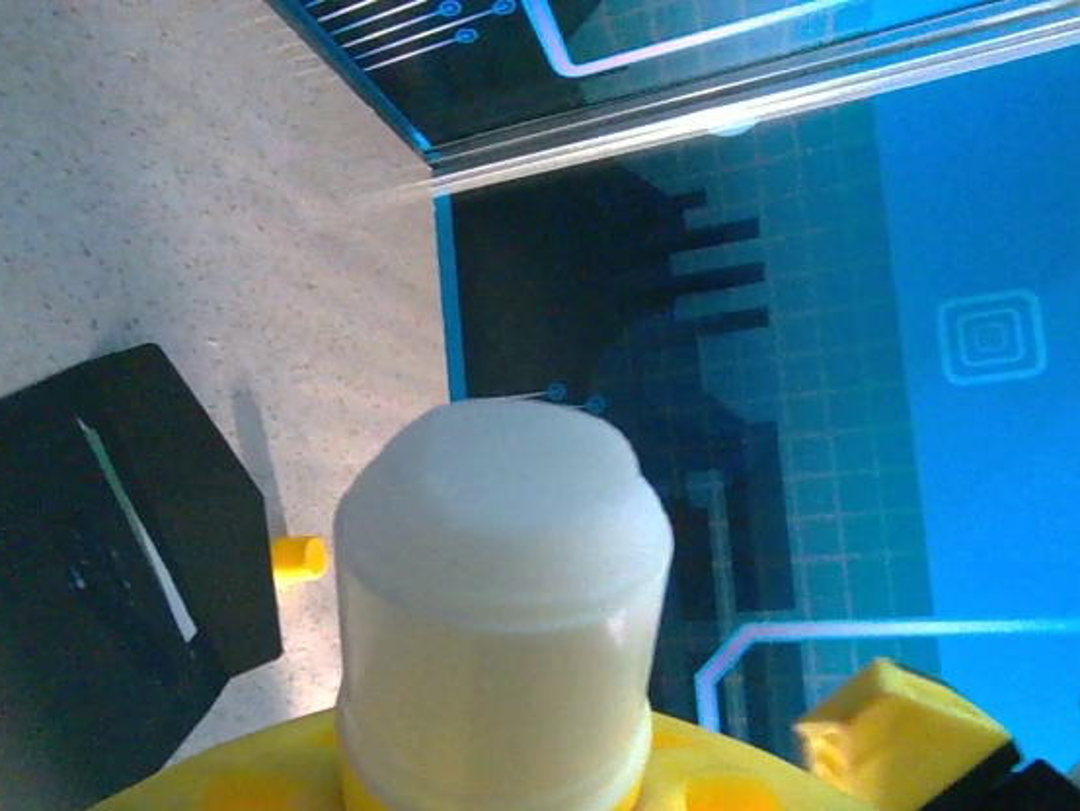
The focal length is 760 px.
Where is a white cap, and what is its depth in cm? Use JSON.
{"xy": [505, 537], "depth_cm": 4.8}
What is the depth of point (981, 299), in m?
0.647
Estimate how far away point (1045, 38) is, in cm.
62.1
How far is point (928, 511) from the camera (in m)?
0.657
